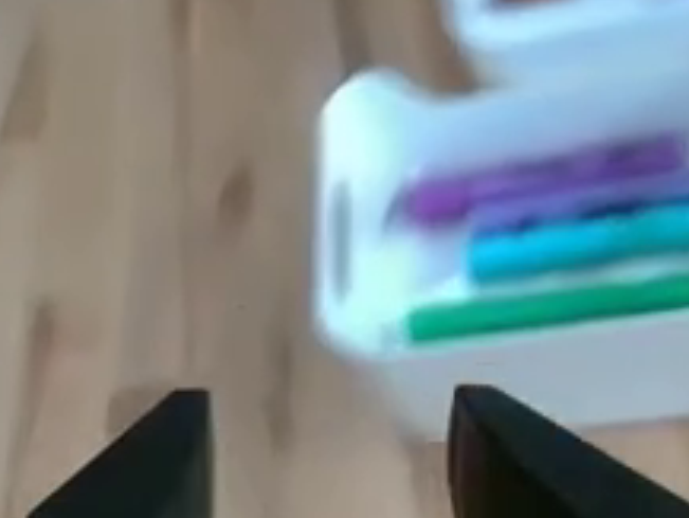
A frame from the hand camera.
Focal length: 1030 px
Seen from the camera, the surface at (20,427) lies at a depth of 46.9 cm.
From the camera's viewpoint, the farther of the surface at (636,68) and the surface at (401,379) is the surface at (636,68).
Checking the surface at (223,103) against the surface at (347,106), the farther from the camera turns out to be the surface at (223,103).
The estimated depth of the surface at (662,281) from the camera is 41.1 cm.
